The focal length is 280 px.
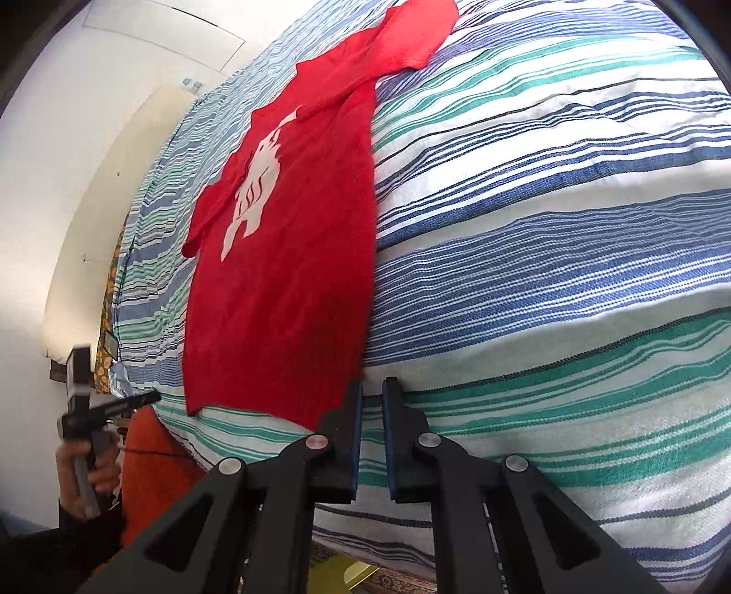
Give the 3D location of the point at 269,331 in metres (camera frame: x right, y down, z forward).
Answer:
(-0.062, 0.010, 0.174)

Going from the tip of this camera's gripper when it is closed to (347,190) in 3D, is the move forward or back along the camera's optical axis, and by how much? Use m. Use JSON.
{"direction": "forward", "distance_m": 0.025}

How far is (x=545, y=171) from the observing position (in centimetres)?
8.3

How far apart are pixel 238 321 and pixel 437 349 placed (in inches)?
6.66

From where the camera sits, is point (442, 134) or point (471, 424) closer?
point (471, 424)

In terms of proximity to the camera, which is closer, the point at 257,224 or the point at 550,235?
the point at 550,235

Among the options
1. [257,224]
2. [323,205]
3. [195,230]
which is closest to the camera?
[323,205]

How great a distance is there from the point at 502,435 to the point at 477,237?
7.1cm

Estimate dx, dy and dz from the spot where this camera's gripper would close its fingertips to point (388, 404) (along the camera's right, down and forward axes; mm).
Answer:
(7, -5, -34)

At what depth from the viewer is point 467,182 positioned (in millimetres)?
105

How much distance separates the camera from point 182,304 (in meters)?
0.415

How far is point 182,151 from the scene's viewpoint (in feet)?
2.782

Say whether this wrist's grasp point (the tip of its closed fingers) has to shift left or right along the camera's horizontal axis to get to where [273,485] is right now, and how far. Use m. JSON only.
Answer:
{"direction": "left", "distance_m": 0.024}

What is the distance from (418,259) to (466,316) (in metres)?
0.033

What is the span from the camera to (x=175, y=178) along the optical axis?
78.4 cm

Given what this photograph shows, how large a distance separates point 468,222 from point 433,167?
39 millimetres

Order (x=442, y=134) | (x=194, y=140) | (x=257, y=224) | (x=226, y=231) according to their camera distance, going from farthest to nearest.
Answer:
1. (x=194, y=140)
2. (x=226, y=231)
3. (x=257, y=224)
4. (x=442, y=134)

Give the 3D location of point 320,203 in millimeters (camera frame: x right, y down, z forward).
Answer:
(-30, -73, 170)

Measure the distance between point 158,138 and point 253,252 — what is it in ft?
4.806

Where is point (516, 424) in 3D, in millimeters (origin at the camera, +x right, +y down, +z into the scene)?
(48, 35, 77)

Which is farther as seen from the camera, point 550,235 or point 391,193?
point 391,193

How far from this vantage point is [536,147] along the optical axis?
0.281 feet

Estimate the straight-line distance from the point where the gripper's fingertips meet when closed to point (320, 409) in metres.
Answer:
0.025

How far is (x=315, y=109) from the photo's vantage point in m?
0.225

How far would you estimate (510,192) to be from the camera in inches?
3.61

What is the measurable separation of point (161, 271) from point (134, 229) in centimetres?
36.7

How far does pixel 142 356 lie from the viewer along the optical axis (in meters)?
0.619
